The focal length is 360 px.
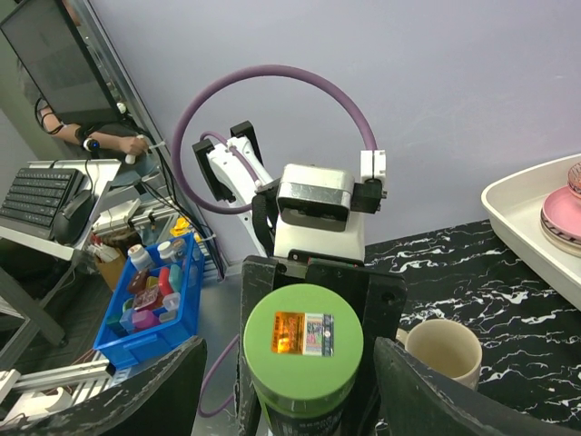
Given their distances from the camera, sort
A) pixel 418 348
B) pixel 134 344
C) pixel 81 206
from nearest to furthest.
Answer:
1. pixel 418 348
2. pixel 81 206
3. pixel 134 344

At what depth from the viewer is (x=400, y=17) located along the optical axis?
1.773ft

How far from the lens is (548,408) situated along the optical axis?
426 mm

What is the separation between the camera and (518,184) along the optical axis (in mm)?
663

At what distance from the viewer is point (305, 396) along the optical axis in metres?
0.137

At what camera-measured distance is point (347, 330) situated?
15.3 centimetres

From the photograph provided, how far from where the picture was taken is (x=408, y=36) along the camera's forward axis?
21.91 inches

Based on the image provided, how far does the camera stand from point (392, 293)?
0.695 ft

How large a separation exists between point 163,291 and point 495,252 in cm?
60.8

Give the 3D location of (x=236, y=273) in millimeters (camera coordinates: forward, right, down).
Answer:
(782, -127, 114)

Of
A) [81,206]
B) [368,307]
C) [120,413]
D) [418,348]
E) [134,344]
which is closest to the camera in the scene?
[120,413]

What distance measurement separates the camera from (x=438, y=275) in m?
0.619

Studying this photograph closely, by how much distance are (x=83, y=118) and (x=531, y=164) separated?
2.684 ft

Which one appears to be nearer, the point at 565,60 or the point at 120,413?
the point at 120,413

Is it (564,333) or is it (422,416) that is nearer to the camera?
(422,416)

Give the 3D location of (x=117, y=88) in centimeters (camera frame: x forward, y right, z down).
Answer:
(58.0, -29.1, -22.0)

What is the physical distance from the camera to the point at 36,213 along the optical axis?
1.907 ft

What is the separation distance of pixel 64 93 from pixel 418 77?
22.75 inches

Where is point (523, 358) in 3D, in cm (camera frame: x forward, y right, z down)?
(47.7, 31.1, 18.5)

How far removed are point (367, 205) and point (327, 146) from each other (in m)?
0.464

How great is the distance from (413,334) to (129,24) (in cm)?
60.0

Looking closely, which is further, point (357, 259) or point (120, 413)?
point (357, 259)

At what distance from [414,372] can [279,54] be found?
0.578 meters
